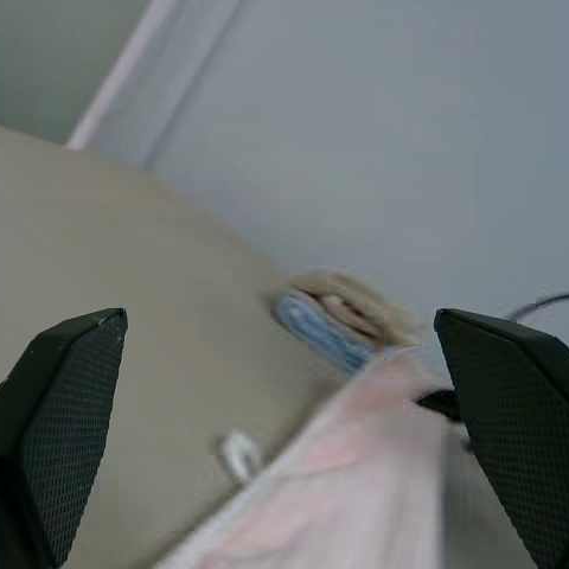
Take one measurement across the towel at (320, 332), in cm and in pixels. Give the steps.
Physical size ≈ 3.7 cm
Edge pixels: (311, 345), (331, 320)
Apparent size = sqrt((331 - 311)^2 + (345 - 320)^2) = 32 px
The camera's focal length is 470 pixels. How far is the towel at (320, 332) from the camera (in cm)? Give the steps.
Depth = focal length * physical size / apparent size = 470 * 3.7 / 32 = 54.3 cm
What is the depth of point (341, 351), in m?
0.539
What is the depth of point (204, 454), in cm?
25.5
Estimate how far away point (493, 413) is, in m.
0.081
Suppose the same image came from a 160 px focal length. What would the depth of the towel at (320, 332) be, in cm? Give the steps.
Depth = focal length * physical size / apparent size = 160 * 3.7 / 32 = 18.5 cm
